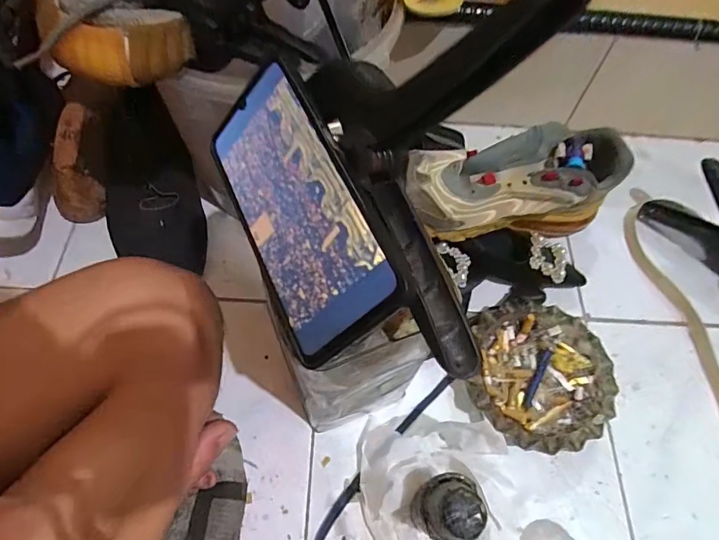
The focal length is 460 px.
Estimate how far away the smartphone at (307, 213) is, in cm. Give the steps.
Opposite edges: (241, 93), (360, 339)
Physical size parallel to the image plane ~ 14.9 cm
Size in pixels = sqrt((360 - 241)**2 + (339 - 93)**2) = 273 px
Distance from the camera = focal length * physical size / size in pixels = 460 * 14.9 / 273 = 25.1 cm
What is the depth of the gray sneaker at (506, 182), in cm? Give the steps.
Opposite edges: (405, 179), (632, 167)
Physical size parallel to the image plane ~ 25.4 cm
Size in pixels = sqrt((632 - 405)**2 + (179 - 167)**2) = 227 px
Distance from the camera = focal length * physical size / size in pixels = 460 * 25.4 / 227 = 51.5 cm
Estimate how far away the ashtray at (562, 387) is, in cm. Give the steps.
Opposite edges: (533, 299), (534, 451)
Physical size parallel to the image plane ~ 15.4 cm
Size in pixels = sqrt((534 - 533)**2 + (451 - 299)**2) = 152 px
Distance from the camera = focal length * physical size / size in pixels = 460 * 15.4 / 152 = 46.6 cm
